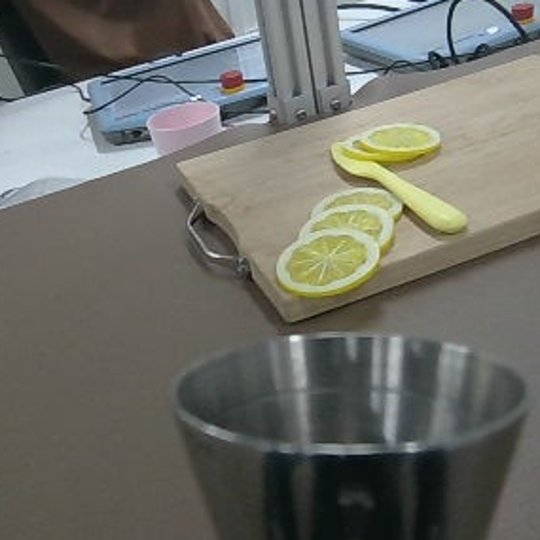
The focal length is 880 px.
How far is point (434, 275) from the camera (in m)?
0.506
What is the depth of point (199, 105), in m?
0.920
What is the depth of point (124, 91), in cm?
119.3
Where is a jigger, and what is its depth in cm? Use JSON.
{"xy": [349, 455], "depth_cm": 11.0}
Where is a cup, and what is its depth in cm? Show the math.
Position in the image: (177, 127)
Opposite edges: (150, 136), (220, 112)
Span in the image = √((220 − 150)² + (136 − 112)²) = 74 px
True span ≈ 7.4 cm
Depth = focal length × true span / span in the image = 880 × 7.4 / 74 = 88.0 cm
